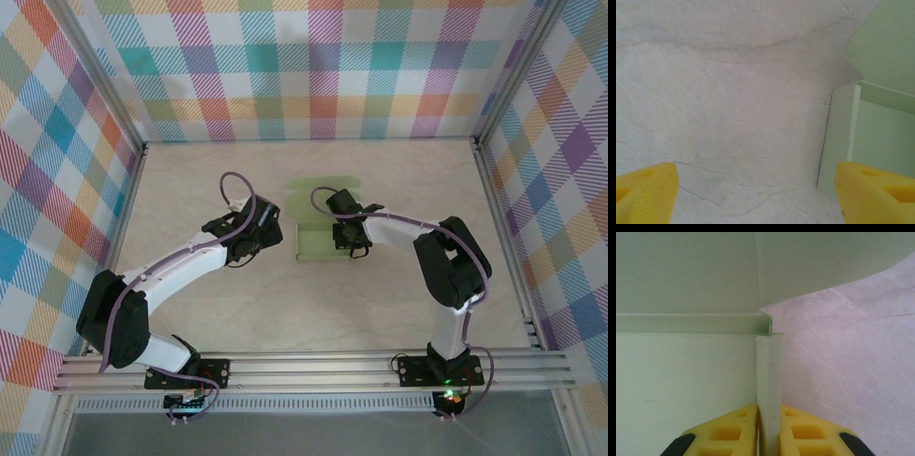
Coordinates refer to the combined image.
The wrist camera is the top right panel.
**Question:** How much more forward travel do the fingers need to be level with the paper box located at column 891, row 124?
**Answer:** 13.0 cm

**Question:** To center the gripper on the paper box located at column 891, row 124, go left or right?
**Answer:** right

